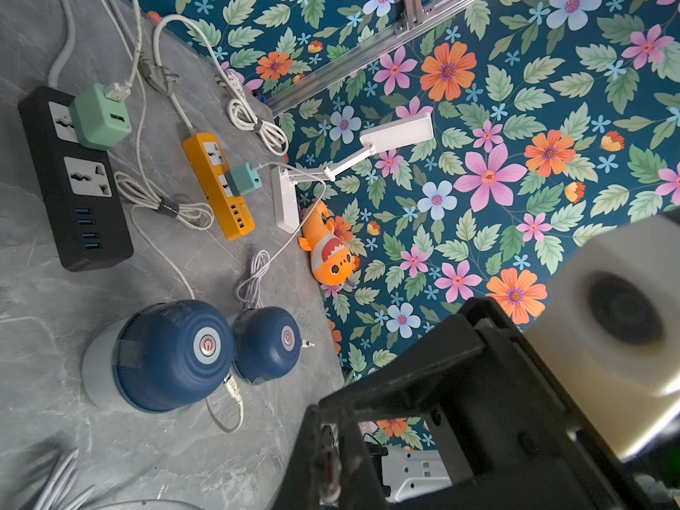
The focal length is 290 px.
Query: From this vantage point, how far off is the spot at x=194, y=472? Round it.
Result: Estimated at 32 centimetres.
Query: what is the distance from camera to the spot at x=235, y=408 minus the distance to the spot at x=60, y=175
Round it.
Result: 15 centimetres, approximately.
Query: Which would the camera see as farther away: the spot at x=303, y=132 or the spot at x=221, y=357?
Result: It's the spot at x=303, y=132.
Query: is the spot at x=110, y=100 nearer to camera compared to the spot at x=212, y=465
Reply YES or NO.
Result: YES
Query: Kindly provide the distance between the spot at x=303, y=132 and the spot at x=194, y=472. Round it.
Result: I get 73 centimetres.
